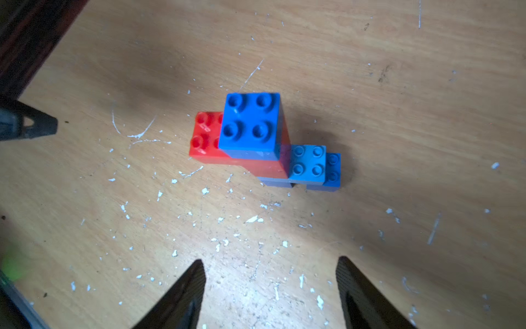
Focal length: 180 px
Is the small dark blue lego brick at 253,115 inside 4 in of the manipulator's finger tips?
Yes.
